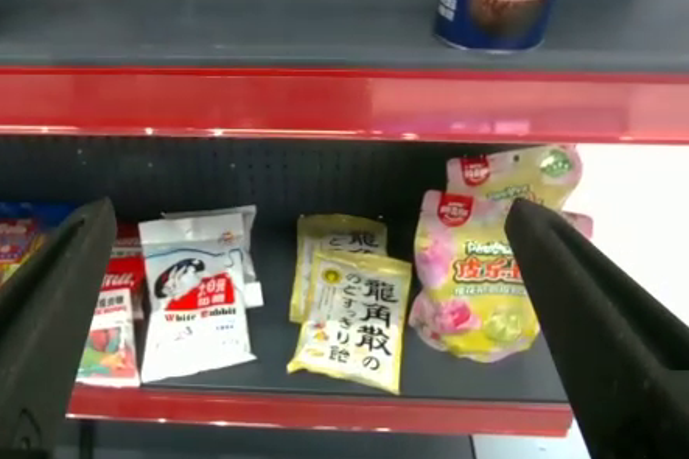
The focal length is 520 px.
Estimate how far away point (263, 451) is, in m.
0.945
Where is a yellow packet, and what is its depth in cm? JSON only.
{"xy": [349, 349], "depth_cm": 62.2}
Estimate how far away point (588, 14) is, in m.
0.340
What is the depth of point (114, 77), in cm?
31.3
